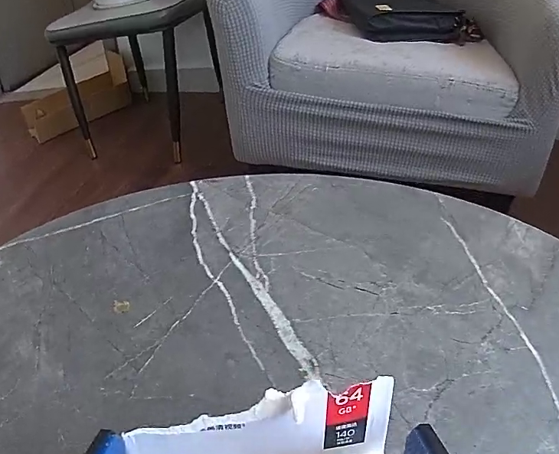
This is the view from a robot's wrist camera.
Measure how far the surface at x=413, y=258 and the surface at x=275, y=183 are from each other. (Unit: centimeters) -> 8.6 centimeters
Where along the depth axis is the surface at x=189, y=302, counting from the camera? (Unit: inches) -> 7.4 inches
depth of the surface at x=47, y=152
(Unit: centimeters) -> 143.6 centimeters
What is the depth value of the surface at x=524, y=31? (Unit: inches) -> 29.9 inches
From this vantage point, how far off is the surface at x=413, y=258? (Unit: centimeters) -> 20.1 centimeters
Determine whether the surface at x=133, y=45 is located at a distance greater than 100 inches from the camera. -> no
